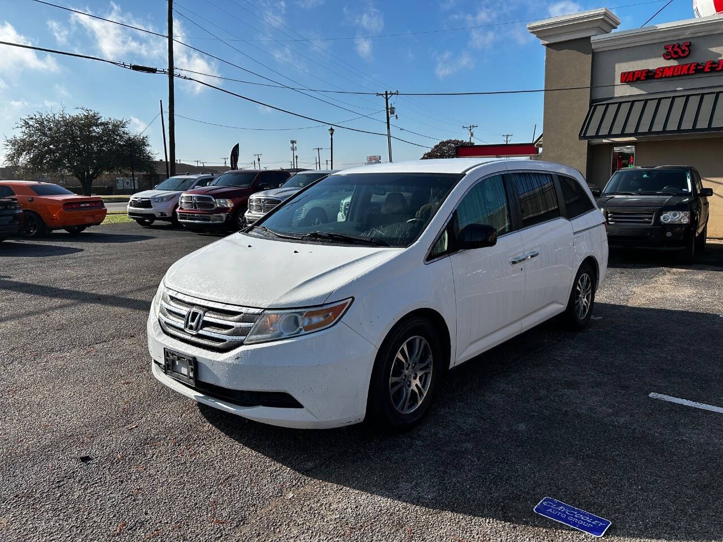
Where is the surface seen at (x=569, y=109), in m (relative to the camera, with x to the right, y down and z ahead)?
(6.69, -5.20, 18.22)

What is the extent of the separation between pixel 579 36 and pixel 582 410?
16.9 meters

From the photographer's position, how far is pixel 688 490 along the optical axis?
3010 mm

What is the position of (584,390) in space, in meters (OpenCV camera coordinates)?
(1.73, 0.93, 4.39)

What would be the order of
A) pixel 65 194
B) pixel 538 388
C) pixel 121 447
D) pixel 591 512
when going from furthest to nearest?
pixel 65 194 > pixel 538 388 > pixel 121 447 > pixel 591 512

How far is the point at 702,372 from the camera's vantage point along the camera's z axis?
478 cm

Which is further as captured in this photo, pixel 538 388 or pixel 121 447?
pixel 538 388

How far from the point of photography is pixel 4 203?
12523mm

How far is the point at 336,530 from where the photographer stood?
270cm

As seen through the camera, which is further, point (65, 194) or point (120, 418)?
point (65, 194)

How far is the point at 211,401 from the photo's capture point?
3.33 m

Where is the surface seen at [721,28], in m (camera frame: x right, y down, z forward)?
(9.89, -6.66, 15.56)

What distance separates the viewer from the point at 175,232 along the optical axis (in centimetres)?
1681

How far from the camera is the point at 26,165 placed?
56.0 meters

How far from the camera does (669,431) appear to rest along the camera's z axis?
3.69 meters

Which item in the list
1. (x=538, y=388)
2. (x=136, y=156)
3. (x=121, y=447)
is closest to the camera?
(x=121, y=447)

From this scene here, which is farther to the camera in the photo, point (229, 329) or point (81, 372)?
point (81, 372)

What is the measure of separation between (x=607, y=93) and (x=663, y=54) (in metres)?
1.78

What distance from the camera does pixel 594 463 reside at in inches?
129

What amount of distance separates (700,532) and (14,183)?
1644 centimetres

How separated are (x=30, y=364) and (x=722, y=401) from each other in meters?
5.61

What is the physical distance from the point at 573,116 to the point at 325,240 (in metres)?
16.4

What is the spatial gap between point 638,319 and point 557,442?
3667 millimetres
